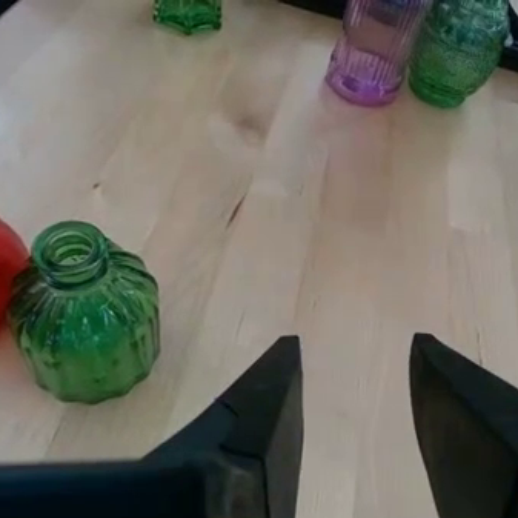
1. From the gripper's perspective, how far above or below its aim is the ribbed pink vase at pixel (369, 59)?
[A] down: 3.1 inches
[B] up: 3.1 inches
B
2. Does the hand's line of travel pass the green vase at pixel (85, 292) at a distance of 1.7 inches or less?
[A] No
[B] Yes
A
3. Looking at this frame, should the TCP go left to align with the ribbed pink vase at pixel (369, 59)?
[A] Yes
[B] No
B
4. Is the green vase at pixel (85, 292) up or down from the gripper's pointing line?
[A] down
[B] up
A
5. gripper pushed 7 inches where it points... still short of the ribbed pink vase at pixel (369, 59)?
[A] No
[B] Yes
B
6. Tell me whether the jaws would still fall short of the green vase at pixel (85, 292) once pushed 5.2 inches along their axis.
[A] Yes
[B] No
B
